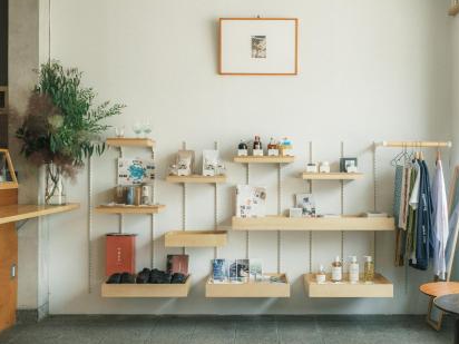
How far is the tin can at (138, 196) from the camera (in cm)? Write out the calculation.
Opposite edges: (137, 184), (137, 205)
Actual size parallel to the image plane: about 19.6 cm
Apparent size = 205 - 184 = 21 px
Focal length: about 490 px
Depth = focal length * actual size / apparent size = 490 * 19.6 / 21 = 457.3 cm
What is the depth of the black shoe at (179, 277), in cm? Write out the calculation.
Opposite edges: (171, 277), (187, 278)
Actual size parallel to the image plane: about 14.4 cm
Apparent size = sqrt((187 - 171)^2 + (278 - 277)^2) = 16 px
Depth = focal length * actual size / apparent size = 490 * 14.4 / 16 = 441.0 cm
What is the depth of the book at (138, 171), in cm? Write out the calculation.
Opposite edges: (116, 171), (155, 171)
Actual size parallel to the image plane: about 36.9 cm
Apparent size = 155 - 116 = 39 px
Depth = focal length * actual size / apparent size = 490 * 36.9 / 39 = 463.6 cm
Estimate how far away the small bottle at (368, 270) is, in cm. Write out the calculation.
Opposite edges: (368, 255), (368, 282)
Actual size parallel to the image plane: about 24.2 cm
Apparent size = 282 - 255 = 27 px
Depth = focal length * actual size / apparent size = 490 * 24.2 / 27 = 439.2 cm
